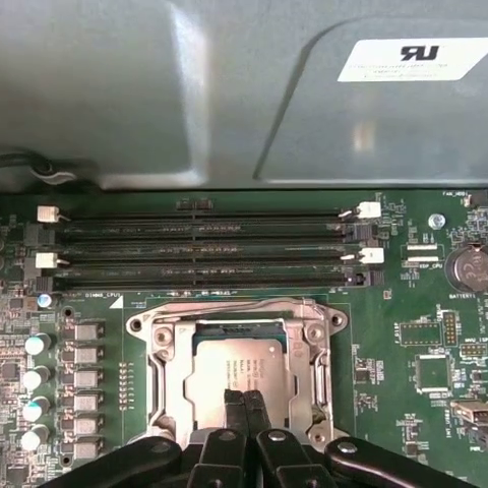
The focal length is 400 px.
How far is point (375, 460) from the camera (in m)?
0.099
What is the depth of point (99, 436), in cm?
18.1
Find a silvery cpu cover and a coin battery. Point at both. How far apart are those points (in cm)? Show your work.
Silvery cpu cover: at (236, 375), depth ≈ 17.9 cm
Coin battery: at (472, 269), depth ≈ 18.9 cm
Offset in the image plane ≈ 12.2 cm
Depth offset = 18.9 − 17.9 = 1.0 cm
Total distance = √(offset in the image plane² + depth offset²) = √(12.2² + 1.0²) = 12.2 cm
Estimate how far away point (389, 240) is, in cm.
19.6
